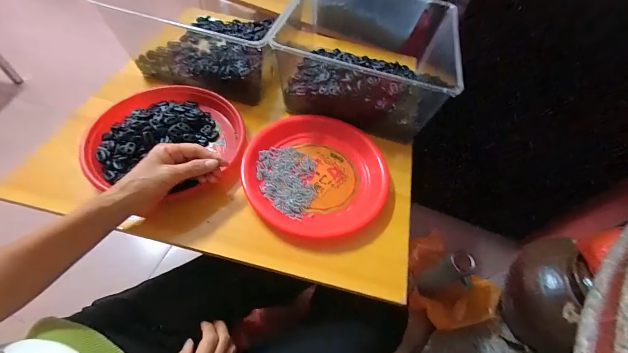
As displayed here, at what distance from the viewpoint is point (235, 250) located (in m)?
0.392

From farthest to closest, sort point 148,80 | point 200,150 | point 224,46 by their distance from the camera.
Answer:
point 224,46, point 148,80, point 200,150

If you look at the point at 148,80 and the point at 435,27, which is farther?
the point at 435,27

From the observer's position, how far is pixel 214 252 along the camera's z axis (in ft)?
1.269

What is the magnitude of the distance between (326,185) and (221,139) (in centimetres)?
19.9

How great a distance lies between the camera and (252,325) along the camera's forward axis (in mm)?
479

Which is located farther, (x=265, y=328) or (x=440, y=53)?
(x=440, y=53)

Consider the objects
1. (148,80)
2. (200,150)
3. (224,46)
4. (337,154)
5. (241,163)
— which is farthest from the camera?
(224,46)

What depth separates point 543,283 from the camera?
642 mm

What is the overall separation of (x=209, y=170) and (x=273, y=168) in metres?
0.106

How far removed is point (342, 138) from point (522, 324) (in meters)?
0.721

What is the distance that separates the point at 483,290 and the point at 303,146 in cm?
64.6

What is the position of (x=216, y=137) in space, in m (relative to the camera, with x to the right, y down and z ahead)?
(-0.168, -0.068, 0.491)

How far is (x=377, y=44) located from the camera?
2.433 ft

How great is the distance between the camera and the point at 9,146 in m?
1.510

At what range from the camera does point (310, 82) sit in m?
0.514

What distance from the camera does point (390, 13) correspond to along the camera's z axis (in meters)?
0.680

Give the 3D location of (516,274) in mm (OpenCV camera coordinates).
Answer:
(562, 273, 789)

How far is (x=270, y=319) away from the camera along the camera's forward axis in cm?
48.6

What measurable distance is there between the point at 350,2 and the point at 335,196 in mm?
514

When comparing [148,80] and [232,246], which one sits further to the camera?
[148,80]

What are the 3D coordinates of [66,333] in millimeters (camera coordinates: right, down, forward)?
(-292, 186, 336)

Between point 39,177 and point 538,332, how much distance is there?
109.9 centimetres
